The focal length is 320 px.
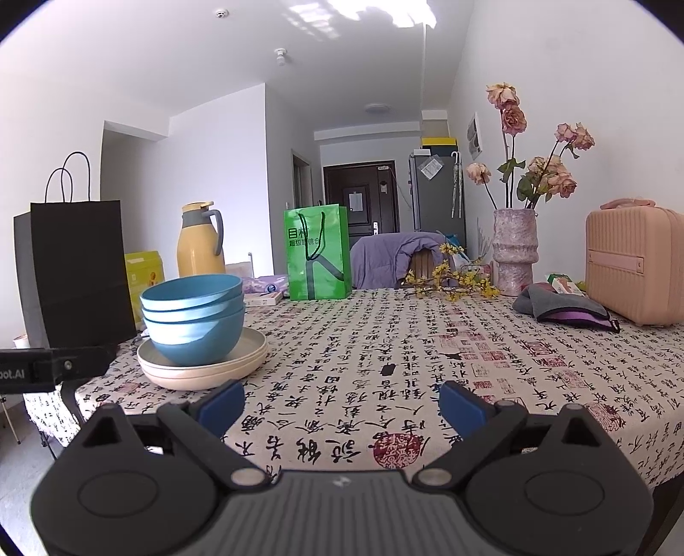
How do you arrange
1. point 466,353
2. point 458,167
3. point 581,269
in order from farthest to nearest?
1. point 458,167
2. point 581,269
3. point 466,353

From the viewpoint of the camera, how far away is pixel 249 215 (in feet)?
10.187

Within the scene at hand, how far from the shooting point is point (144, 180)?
10.633ft

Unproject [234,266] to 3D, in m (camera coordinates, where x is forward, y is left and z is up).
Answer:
(1.000, 0.358, 0.142)

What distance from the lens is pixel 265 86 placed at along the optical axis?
2.756 m

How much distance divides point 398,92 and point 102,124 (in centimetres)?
332.8

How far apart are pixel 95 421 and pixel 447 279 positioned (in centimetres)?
89.4

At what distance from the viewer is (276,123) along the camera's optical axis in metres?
3.143

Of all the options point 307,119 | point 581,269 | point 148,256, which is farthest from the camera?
point 307,119

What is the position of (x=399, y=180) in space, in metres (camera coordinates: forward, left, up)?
(4.813, -0.909, 2.092)

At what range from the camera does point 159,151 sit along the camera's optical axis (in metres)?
3.119

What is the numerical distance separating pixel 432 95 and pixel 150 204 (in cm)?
366.1

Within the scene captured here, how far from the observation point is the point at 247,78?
256.7 centimetres

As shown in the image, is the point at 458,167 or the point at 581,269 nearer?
the point at 581,269

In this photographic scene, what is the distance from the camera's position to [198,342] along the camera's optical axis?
35.9cm

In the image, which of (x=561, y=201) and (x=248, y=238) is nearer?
(x=561, y=201)

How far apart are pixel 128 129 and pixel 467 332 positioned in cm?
384.7

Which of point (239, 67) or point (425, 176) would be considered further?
point (425, 176)

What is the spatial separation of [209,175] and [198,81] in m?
1.100

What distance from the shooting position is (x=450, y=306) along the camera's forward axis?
0.731 m

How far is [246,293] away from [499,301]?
29.46 inches

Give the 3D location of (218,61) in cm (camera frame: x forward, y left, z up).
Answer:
(214.3, 117.3, 232.9)

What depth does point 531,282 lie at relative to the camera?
780 mm
